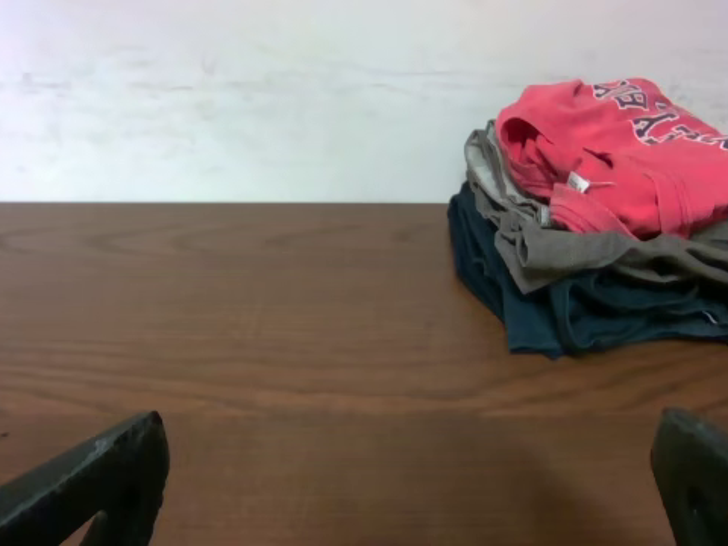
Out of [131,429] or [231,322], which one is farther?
[231,322]

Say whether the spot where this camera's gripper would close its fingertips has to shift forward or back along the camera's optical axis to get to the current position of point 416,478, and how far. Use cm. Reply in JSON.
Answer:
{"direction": "forward", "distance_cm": 18.7}

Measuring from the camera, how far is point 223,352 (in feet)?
1.268

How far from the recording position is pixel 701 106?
20.76 inches

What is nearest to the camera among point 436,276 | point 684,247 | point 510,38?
point 684,247

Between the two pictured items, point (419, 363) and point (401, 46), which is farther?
point (401, 46)

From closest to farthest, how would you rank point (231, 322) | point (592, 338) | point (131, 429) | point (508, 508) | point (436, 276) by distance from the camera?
point (131, 429) → point (508, 508) → point (592, 338) → point (231, 322) → point (436, 276)

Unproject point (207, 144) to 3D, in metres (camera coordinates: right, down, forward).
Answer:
(-0.185, -0.153, 0.601)

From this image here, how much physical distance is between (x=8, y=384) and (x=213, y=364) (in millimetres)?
139

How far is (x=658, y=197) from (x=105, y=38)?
56.7cm

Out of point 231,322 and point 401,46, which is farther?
point 401,46

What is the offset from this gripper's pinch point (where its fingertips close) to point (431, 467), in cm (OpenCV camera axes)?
(3.2, 8.0, 19.2)

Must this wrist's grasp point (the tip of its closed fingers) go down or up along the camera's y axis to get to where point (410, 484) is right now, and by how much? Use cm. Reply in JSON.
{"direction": "down", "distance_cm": 8.6}

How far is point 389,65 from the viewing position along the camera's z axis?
53.7cm

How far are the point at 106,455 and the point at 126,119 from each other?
59.9 cm

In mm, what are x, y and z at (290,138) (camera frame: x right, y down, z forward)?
(-85, -158, 588)

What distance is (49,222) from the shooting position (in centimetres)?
59.9

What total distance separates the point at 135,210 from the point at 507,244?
465 mm

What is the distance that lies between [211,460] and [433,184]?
413mm

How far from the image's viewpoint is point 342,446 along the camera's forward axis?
0.304m

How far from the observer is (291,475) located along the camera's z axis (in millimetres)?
289

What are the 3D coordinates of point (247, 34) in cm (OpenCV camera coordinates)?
(-12.2, -25.5, 53.3)

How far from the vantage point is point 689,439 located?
7.9 centimetres

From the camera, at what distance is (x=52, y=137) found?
24.08 inches

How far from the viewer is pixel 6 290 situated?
0.474m

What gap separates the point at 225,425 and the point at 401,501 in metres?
0.125

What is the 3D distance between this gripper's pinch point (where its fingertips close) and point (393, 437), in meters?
0.225
